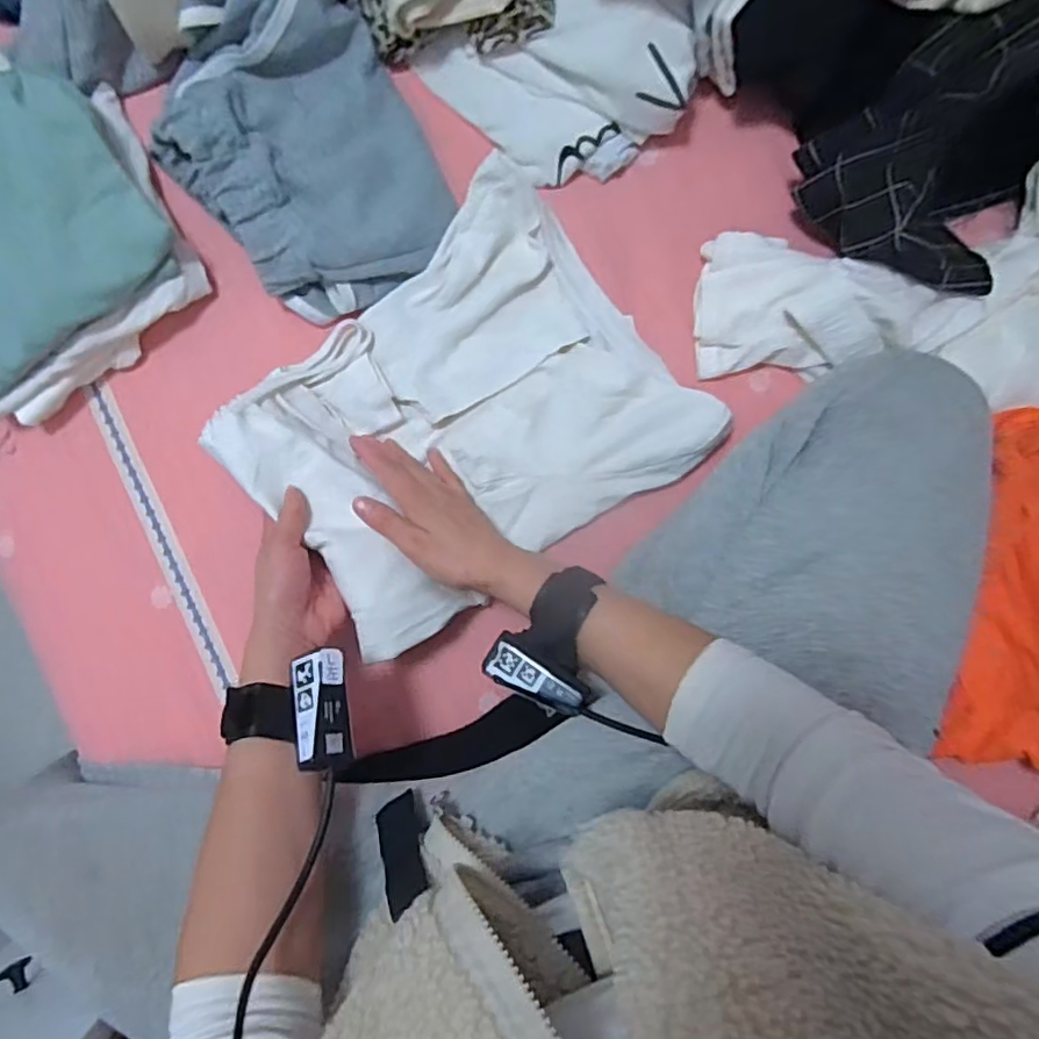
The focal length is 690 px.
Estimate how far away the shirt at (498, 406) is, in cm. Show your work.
Endpoints: (364, 663), (685, 386)
Real span ≈ 32.4 cm
Apparent span = √((685 − 364)² + (663 − 386)²) = 424 px
Distance = focal length × real span / apparent span = 690 × 32.4 / 424 = 52.7 cm
